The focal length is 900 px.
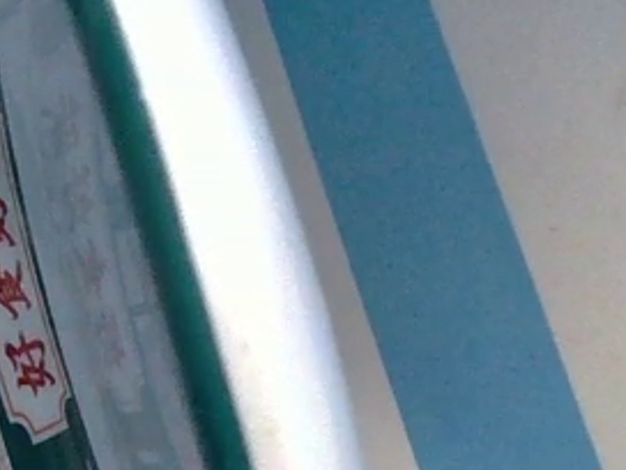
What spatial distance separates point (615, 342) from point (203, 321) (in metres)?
0.08

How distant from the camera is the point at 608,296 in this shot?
4.46 inches

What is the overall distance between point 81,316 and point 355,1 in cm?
8.9

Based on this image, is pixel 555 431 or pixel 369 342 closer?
pixel 555 431

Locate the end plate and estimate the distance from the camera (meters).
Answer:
[249,337], 0.052 meters

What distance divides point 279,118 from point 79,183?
42 millimetres

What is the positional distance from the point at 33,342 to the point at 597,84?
14.5cm

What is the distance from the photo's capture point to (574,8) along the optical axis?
11.4 cm

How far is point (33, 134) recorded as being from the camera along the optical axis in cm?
18.6

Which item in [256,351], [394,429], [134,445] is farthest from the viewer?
[134,445]

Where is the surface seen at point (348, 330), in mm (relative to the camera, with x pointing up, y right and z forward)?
(-17, 6, 156)

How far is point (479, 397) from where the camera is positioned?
0.13 m

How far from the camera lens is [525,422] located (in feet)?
0.41

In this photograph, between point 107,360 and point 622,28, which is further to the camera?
point 107,360

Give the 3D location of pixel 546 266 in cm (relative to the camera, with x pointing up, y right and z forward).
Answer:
(-0.4, 3.2, 12.1)

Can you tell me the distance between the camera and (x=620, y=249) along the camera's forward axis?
0.366 feet

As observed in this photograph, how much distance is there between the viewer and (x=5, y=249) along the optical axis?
0.677 feet

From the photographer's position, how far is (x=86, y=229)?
0.18 m
